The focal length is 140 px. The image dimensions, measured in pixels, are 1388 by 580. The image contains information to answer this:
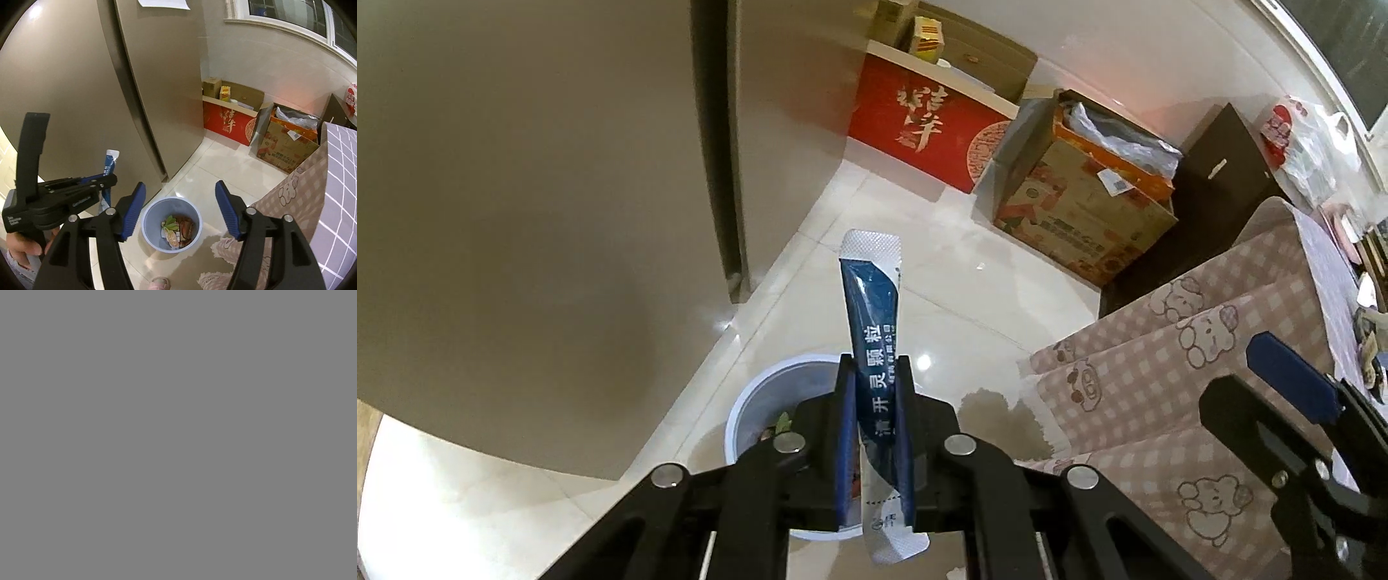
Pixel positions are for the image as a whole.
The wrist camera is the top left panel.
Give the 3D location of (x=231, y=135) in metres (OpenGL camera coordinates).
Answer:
(0.434, 0.116, -1.087)

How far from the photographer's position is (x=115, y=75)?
0.36 meters

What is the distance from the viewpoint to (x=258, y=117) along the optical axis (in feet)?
2.99

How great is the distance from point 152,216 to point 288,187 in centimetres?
57.6

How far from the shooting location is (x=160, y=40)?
0.41 m

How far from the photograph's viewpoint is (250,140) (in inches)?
40.10

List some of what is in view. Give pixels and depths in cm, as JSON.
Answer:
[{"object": "red box", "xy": [227, 125], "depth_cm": 104.1}, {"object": "sachet", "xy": [109, 163], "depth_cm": 19.5}, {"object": "cardboard box", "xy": [287, 145], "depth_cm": 69.1}, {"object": "tall beige refrigerator", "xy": [156, 94], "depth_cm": 53.0}]

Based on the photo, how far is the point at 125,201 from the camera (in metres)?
0.09

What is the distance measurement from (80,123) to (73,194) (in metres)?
0.34

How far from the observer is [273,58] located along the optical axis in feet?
2.04

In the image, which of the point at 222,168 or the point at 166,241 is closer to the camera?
the point at 166,241

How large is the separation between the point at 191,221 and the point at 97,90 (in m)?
0.73

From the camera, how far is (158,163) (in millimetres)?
789

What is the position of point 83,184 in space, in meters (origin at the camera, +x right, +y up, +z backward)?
(-0.105, -0.040, -0.122)

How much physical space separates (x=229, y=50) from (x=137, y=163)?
1.03 meters

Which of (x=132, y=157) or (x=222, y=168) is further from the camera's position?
(x=222, y=168)

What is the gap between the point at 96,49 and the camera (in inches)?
10.44

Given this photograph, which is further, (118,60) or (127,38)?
(118,60)
